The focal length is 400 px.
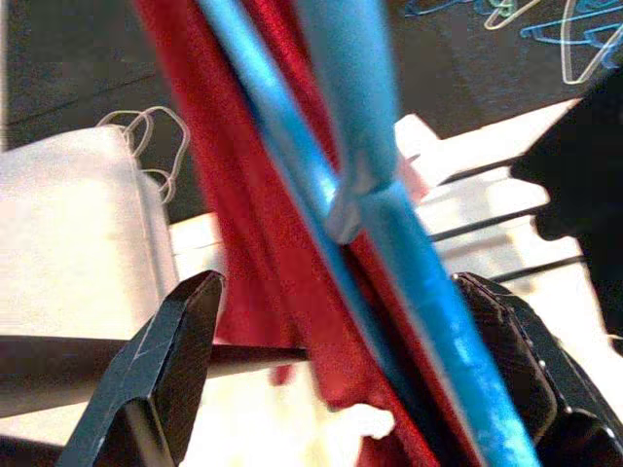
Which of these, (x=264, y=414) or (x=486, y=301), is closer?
(x=486, y=301)

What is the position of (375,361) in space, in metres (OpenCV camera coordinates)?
(0.014, 0.029, 0.091)

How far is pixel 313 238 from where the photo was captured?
0.084m

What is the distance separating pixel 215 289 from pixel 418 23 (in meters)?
1.153

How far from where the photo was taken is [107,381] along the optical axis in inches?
2.68

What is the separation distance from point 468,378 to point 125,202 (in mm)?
693

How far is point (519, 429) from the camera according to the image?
0.202 feet

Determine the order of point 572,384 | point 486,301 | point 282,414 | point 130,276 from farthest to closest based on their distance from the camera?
1. point 282,414
2. point 130,276
3. point 486,301
4. point 572,384

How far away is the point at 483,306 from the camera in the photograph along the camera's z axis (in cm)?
8.6

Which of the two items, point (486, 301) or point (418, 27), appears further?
point (418, 27)

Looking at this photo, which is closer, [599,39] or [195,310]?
[195,310]

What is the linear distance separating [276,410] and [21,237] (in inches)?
22.65

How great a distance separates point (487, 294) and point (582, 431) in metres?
0.030

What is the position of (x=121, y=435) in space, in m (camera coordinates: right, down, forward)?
(-0.031, 0.032, 0.063)

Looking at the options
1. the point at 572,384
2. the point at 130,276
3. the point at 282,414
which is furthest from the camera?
the point at 282,414

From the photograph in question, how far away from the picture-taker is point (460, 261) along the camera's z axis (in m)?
0.877

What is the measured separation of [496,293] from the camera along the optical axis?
8.4 centimetres

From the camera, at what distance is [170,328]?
78 mm

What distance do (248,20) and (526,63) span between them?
1.098m

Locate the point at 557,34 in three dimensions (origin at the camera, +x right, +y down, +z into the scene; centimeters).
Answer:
(59.5, -49.0, 98.0)

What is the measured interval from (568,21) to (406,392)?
121.5cm

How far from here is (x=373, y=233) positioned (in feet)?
0.197

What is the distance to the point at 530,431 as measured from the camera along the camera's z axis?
0.067 meters
